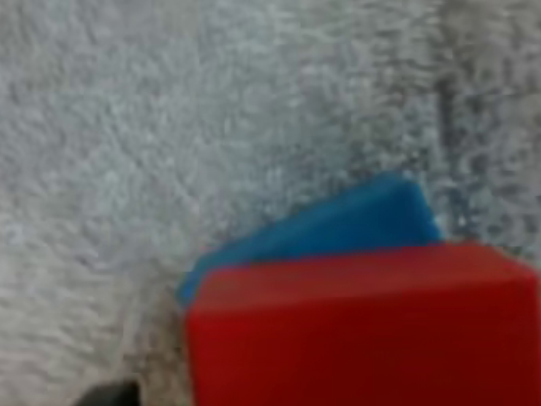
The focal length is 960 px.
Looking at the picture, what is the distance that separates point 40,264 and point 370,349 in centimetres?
8.6

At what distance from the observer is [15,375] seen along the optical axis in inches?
6.96

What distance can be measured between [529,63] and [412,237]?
0.166 ft

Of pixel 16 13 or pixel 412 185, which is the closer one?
pixel 412 185

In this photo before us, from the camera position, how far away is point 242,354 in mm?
107

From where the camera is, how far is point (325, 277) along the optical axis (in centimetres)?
12.1

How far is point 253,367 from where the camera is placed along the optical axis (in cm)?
10.7

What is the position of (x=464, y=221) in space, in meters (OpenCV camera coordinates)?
(0.035, 0.003, 0.172)

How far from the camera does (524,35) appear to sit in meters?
0.169

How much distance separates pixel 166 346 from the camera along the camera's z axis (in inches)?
6.92

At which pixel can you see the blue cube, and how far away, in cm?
[325,226], 13.7 cm

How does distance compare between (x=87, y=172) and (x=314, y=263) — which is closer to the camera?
(x=314, y=263)

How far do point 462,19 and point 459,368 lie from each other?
0.266 ft

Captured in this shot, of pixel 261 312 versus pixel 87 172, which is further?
pixel 87 172

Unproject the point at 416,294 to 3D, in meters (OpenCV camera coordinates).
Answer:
(0.016, 0.010, 0.107)

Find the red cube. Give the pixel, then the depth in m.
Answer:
[367, 392], 0.107 m

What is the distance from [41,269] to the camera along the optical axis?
0.573 ft

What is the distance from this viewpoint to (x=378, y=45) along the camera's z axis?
16.9 cm

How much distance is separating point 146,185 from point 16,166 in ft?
0.075
